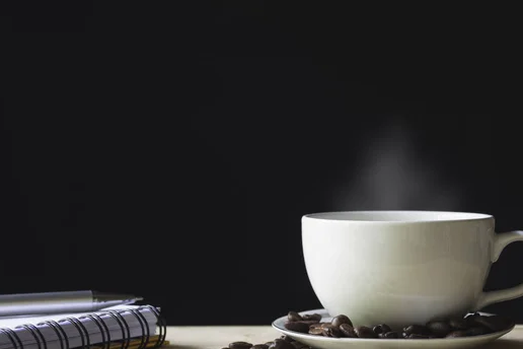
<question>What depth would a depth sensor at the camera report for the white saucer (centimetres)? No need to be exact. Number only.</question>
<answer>65</answer>
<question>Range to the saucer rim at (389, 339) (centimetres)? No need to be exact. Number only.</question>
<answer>65</answer>
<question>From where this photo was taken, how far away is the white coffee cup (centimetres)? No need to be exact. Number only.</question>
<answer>67</answer>
